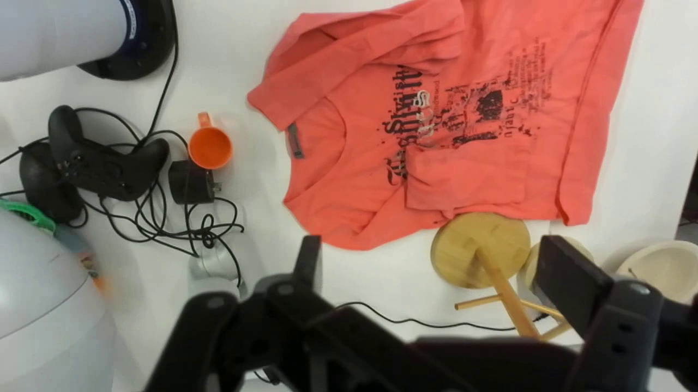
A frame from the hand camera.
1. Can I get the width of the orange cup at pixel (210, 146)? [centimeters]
5.7cm
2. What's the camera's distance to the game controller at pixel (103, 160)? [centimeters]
53.8cm
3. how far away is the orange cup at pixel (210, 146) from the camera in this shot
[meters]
0.555m
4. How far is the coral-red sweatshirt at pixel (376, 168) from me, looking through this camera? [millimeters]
602mm
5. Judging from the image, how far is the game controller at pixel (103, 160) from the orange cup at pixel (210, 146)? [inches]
5.5in
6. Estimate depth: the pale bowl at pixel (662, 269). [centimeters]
68.9cm
